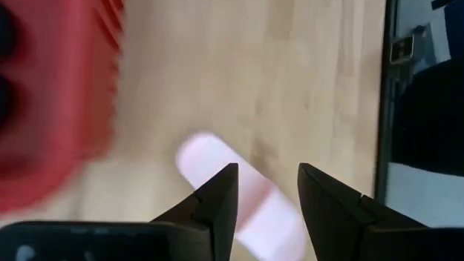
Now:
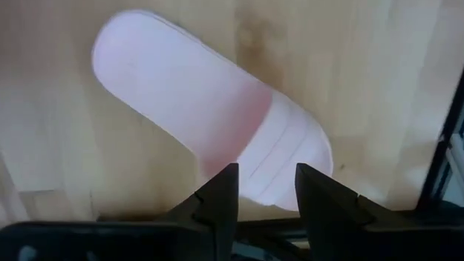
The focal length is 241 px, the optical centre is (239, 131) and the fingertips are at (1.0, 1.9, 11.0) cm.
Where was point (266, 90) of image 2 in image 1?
[267, 180]
